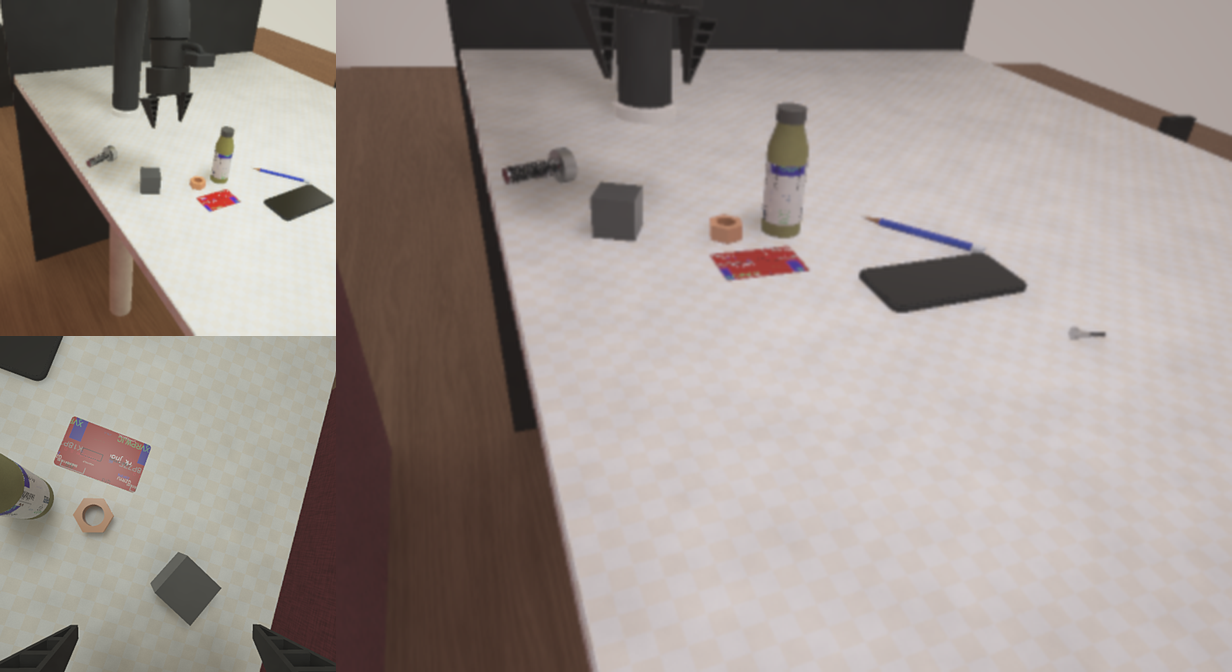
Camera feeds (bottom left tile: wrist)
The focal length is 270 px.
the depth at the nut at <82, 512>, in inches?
Estimated at 9.8 inches.

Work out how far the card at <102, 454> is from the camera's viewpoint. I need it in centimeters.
Depth: 27.3 centimeters.

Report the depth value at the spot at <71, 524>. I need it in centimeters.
Roughly 26.2 centimeters.

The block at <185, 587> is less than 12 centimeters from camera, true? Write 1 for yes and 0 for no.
0

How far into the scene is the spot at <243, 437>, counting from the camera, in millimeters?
Looks like 301 millimeters.

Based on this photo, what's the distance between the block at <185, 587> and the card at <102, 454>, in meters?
Best guess: 0.154 meters.

